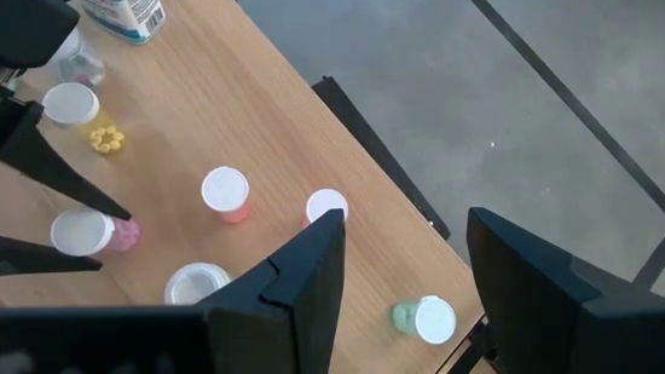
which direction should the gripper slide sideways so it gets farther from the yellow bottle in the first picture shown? Right.
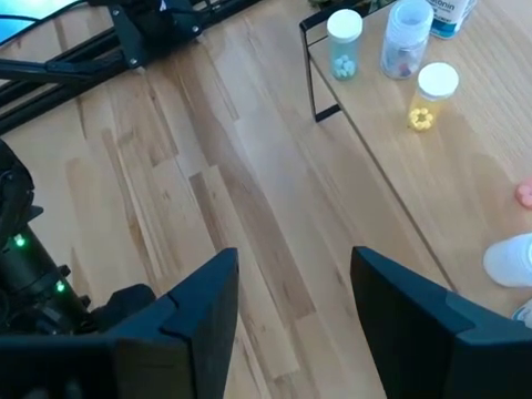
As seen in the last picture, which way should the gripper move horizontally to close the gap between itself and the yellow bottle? Right.
